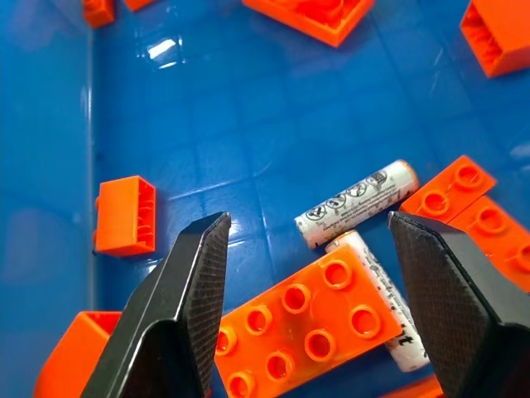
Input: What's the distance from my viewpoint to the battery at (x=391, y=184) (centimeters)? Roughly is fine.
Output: Approximately 13 cm.
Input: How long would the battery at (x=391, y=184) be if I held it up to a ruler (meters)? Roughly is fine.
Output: It's about 0.05 m long.
